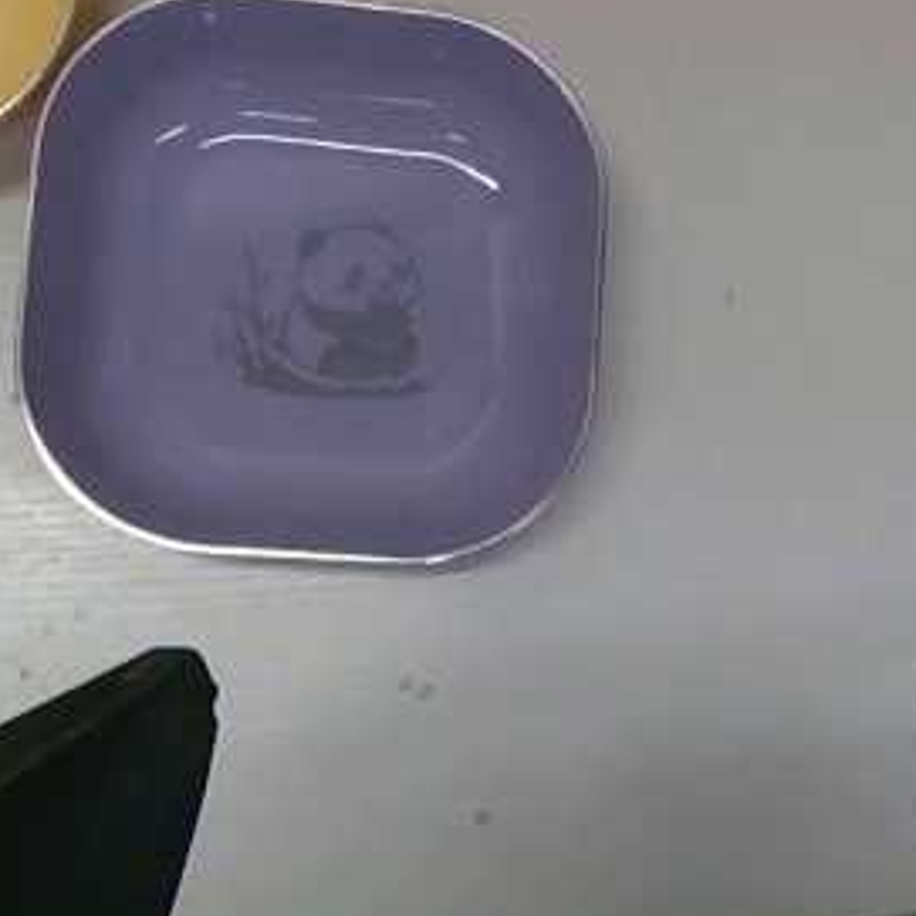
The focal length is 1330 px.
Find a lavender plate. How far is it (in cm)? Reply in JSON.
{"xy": [312, 299], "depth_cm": 36.9}
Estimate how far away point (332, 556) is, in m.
0.349
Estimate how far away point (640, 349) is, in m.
0.384
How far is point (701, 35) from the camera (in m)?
0.391
